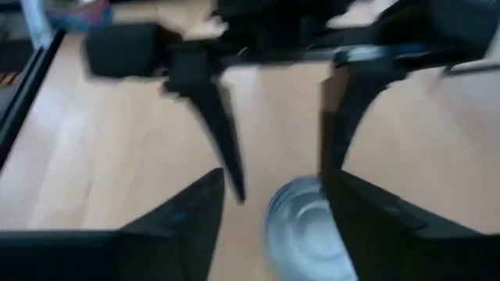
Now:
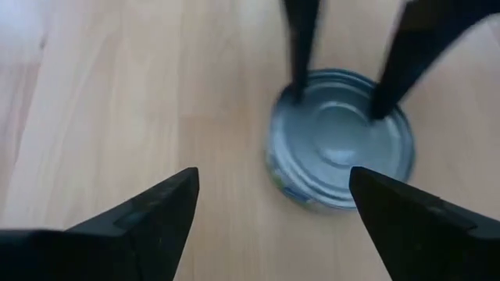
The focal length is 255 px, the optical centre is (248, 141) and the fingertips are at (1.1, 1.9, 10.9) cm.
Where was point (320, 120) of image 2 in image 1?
[300, 227]
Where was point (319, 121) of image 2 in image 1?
[299, 228]
